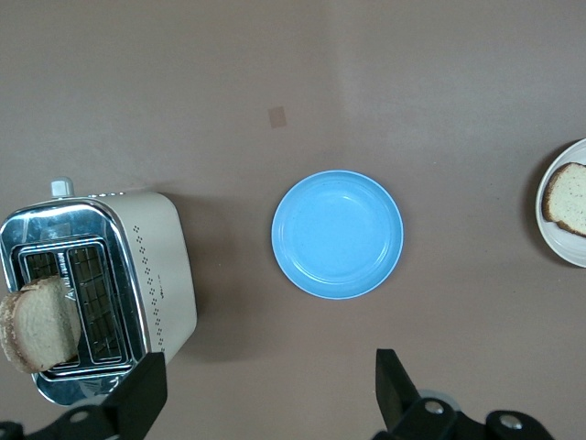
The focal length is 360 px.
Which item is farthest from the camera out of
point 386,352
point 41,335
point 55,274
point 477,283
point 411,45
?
point 477,283

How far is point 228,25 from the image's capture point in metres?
0.530

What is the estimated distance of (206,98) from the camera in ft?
1.792

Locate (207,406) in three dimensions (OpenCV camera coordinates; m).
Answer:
(-0.155, 0.320, 0.618)

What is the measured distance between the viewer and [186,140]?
0.557 meters

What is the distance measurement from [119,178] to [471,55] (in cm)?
57.2

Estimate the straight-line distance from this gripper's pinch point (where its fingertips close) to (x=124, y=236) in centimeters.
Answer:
30.4

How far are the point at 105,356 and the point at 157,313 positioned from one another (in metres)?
0.075

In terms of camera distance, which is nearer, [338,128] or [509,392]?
[338,128]

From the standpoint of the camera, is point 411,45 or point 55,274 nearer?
point 55,274

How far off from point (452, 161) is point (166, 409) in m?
0.637

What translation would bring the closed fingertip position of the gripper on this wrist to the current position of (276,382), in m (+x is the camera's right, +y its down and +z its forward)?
(-0.024, 0.209, 0.439)

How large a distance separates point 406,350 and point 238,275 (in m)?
0.302

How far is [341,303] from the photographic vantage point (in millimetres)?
577

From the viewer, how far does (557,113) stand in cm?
51.9

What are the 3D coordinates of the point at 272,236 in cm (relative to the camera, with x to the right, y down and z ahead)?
(-3.6, 2.0, 54.6)

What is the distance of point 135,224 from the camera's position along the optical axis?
429 millimetres

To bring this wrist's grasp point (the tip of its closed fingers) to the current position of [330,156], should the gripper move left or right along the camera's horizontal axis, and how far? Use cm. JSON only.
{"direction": "right", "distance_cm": 6.3}

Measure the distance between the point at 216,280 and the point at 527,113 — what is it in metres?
0.544

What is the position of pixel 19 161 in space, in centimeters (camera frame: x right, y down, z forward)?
(-45.4, -10.2, 57.7)

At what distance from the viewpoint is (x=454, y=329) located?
57.1 centimetres

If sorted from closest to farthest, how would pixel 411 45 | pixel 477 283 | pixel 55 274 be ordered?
pixel 55 274, pixel 411 45, pixel 477 283

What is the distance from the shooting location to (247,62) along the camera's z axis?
0.536 meters

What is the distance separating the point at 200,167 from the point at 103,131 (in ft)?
0.543

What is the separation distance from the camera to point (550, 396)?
57.7cm

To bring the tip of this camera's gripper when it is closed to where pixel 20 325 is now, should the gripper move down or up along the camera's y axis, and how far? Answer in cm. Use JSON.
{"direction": "down", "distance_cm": 4.5}

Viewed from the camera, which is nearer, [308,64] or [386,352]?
[386,352]
